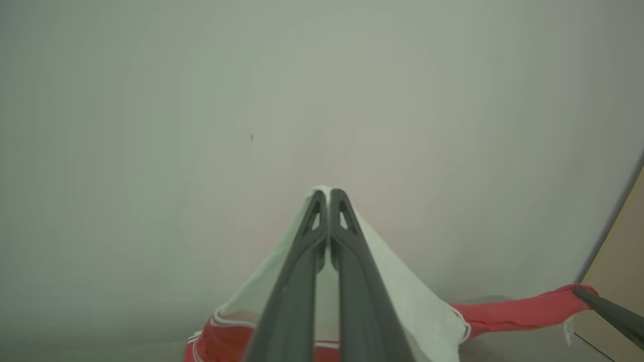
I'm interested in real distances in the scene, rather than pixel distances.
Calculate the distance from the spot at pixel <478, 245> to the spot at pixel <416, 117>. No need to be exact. Approx. 0.44m
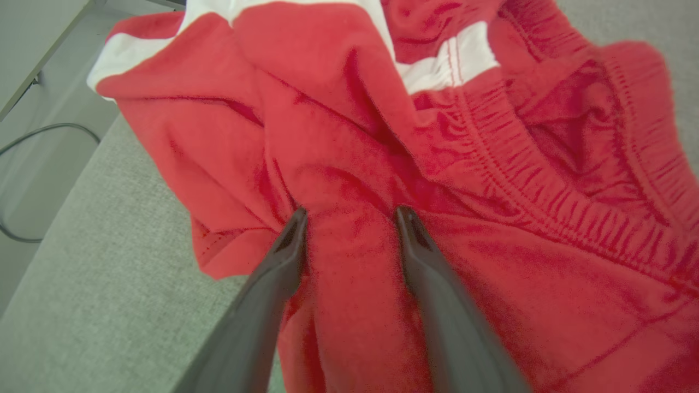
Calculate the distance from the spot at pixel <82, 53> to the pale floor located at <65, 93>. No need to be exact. Approx. 0.10m
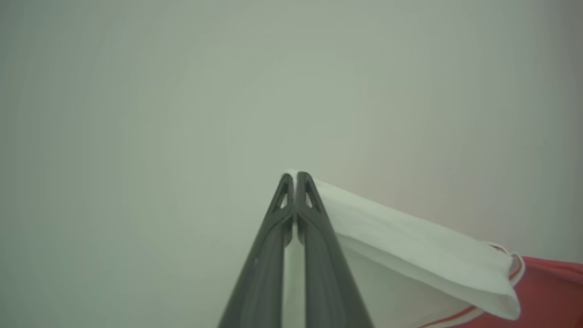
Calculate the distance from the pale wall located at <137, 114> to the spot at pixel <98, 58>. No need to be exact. Approx. 0.09m
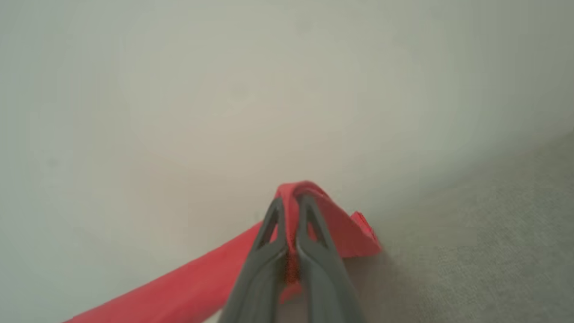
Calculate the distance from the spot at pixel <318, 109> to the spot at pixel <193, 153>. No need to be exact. Approx. 0.17m
